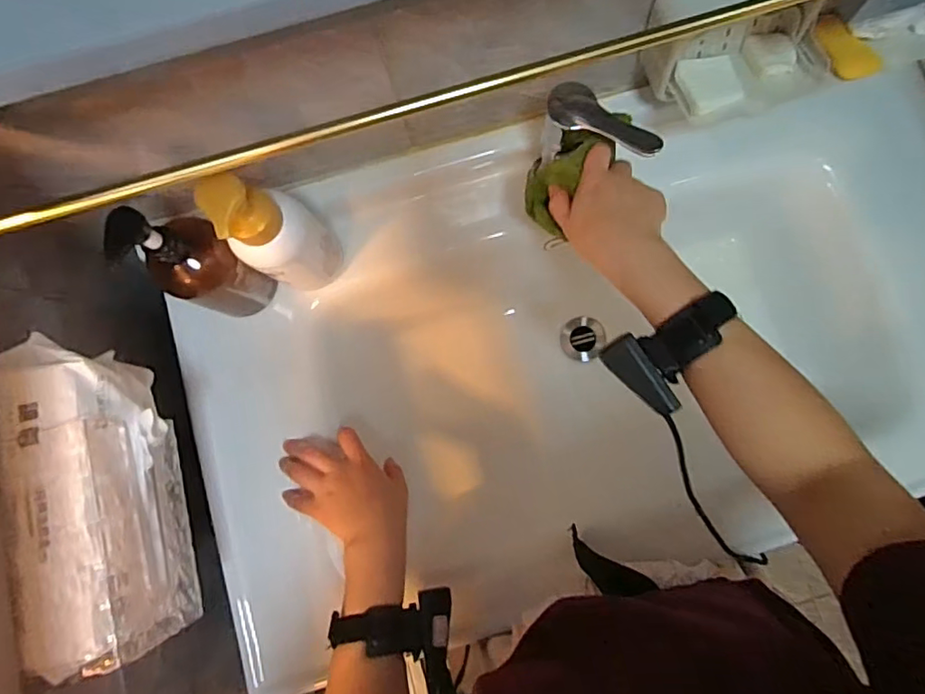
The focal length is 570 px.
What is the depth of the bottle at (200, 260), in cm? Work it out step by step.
Edge pixels: (106, 215), (273, 299)
Physical size ≈ 17.8 cm
Size in pixels = √((273 - 106)² + (299 - 215)²) = 187 px
Depth = focal length · physical size / size in pixels = 570 · 17.8 / 187 = 54.3 cm
